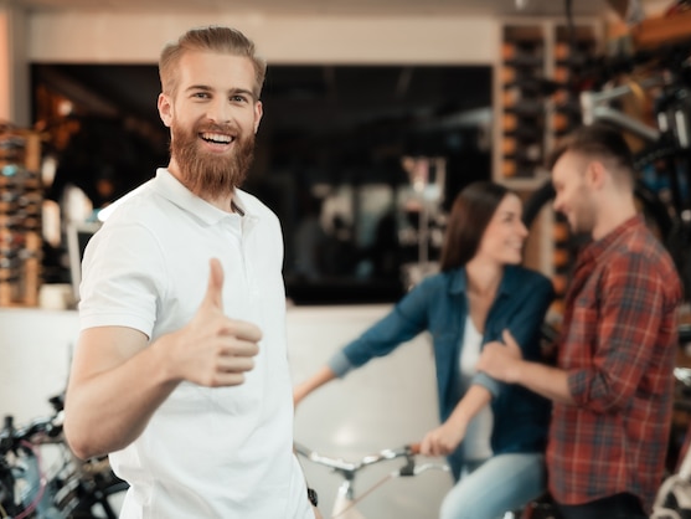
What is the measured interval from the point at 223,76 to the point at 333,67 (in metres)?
4.43

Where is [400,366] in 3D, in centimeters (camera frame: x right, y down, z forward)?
(20, 40, 317)

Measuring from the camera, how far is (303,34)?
206 inches

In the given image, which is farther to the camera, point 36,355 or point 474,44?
point 474,44

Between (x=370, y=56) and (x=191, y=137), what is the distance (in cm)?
441

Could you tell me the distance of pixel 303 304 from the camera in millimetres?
5486

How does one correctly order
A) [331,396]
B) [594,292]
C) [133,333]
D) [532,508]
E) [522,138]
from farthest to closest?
1. [522,138]
2. [331,396]
3. [532,508]
4. [594,292]
5. [133,333]

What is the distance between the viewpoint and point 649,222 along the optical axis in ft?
11.6

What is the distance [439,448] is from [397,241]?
3619mm

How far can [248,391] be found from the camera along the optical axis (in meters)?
1.08

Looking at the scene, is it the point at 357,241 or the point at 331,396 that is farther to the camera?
the point at 357,241

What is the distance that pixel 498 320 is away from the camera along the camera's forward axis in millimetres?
2154

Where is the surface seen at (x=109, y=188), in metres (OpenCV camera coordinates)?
(-1.48, -0.45, 5.30)

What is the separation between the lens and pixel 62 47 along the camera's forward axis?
16.9 feet

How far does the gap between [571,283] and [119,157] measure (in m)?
3.81

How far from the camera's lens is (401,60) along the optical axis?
5292 millimetres

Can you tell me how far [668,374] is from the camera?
1.97 m

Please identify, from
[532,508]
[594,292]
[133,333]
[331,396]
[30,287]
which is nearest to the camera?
[133,333]

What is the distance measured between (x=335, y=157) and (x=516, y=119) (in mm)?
1220

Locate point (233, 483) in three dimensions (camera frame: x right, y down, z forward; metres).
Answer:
(-0.14, 0.29, 1.09)

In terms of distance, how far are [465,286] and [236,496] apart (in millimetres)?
1288

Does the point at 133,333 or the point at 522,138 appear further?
the point at 522,138

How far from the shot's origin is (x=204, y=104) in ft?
3.35
